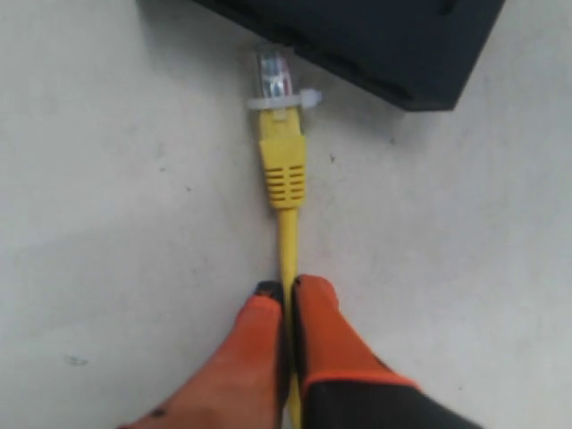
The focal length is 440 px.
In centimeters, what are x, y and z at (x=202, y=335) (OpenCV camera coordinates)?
(-2.4, 4.1, 12.9)

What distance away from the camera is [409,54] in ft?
0.328

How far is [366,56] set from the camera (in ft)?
0.323

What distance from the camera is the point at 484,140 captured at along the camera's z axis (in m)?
0.137

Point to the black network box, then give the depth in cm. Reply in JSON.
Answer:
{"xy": [357, 36], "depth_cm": 9.7}

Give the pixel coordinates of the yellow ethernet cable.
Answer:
(286,235)

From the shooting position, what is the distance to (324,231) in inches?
5.18

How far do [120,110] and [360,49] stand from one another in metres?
0.063

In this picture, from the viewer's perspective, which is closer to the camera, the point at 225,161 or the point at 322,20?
the point at 322,20

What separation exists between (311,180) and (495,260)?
6.8cm

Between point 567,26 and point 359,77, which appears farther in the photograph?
point 567,26

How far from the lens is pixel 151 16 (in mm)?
114

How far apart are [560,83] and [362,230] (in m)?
0.077

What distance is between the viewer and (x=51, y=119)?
113mm

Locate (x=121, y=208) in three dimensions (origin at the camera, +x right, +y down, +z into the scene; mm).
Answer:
(-44, 4, 120)

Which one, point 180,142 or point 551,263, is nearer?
point 180,142

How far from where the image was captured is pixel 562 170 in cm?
14.4

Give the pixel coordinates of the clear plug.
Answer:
[276,75]

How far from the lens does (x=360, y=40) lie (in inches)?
3.84

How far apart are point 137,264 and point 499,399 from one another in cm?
12.9
